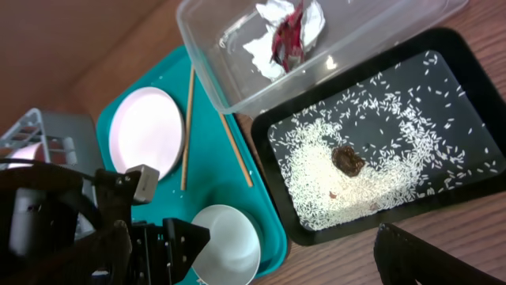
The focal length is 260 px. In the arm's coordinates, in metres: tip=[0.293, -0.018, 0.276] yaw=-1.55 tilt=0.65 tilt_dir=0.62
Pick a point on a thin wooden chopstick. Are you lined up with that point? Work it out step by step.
Thin wooden chopstick: at (225, 125)
Going straight down, the gripper lands at: (332, 185)
Error right in the image ~ -0.168 m
Error up in the image ~ 0.094 m
Image right, in the arm's axes = (cos(yaw), sin(yaw)) = (cos(-1.55), sin(-1.55)) = (0.021, -1.000)
Image up, in the arm's axes = (-sin(yaw), cos(yaw)) = (1.000, 0.021)
Move = error right * image right + error up * image up = -0.168 * (0.021, -1.000) + 0.094 * (1.000, 0.021) = (0.090, 0.170) m
New position = tip + move = (0.293, -0.018) + (0.090, 0.170) = (0.383, 0.152) m
Distance to move = sqrt(0.090**2 + 0.170**2) = 0.192 m
Lined up (within 0.02 m)? 0.192 >= 0.02, so no
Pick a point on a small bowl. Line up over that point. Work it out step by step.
Small bowl: at (227, 261)
Going straight down, the gripper lands at: (332, 185)
Error right in the image ~ -0.163 m
Error up in the image ~ -0.125 m
Image right, in the arm's axes = (cos(yaw), sin(yaw)) = (cos(-1.55), sin(-1.55)) = (0.021, -1.000)
Image up, in the arm's axes = (-sin(yaw), cos(yaw)) = (1.000, 0.021)
Move = error right * image right + error up * image up = -0.163 * (0.021, -1.000) + (-0.125) * (1.000, 0.021) = (-0.128, 0.160) m
New position = tip + move = (0.293, -0.018) + (-0.128, 0.160) = (0.165, 0.142) m
Distance to move = sqrt((-0.128)**2 + 0.160**2) = 0.205 m
Lined up before moving (within 0.02 m)? 0.205 >= 0.02, so no
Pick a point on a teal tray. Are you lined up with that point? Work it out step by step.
Teal tray: at (217, 186)
Going straight down, the gripper lands at: (332, 185)
Error right in the image ~ -0.185 m
Error up in the image ~ -0.007 m
Image right, in the arm's axes = (cos(yaw), sin(yaw)) = (cos(-1.55), sin(-1.55)) = (0.021, -1.000)
Image up, in the arm's axes = (-sin(yaw), cos(yaw)) = (1.000, 0.021)
Move = error right * image right + error up * image up = -0.185 * (0.021, -1.000) + (-0.007) * (1.000, 0.021) = (-0.011, 0.185) m
New position = tip + move = (0.293, -0.018) + (-0.011, 0.185) = (0.282, 0.167) m
Distance to move = sqrt((-0.011)**2 + 0.185**2) = 0.185 m
Lined up (within 0.02 m)? 0.185 >= 0.02, so no
